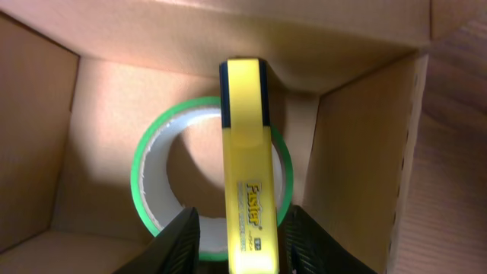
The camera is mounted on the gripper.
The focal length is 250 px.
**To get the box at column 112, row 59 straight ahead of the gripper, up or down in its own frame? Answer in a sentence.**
To aim directly at the box at column 112, row 59, the end effector must shift, in its own frame, up.

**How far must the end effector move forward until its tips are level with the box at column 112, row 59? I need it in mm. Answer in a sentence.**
To be level with the box at column 112, row 59, the gripper must still advance 112mm.

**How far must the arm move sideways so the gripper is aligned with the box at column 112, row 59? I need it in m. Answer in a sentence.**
With respect to the gripper tips, the lateral displacement of the box at column 112, row 59 is 0.094m to the left.

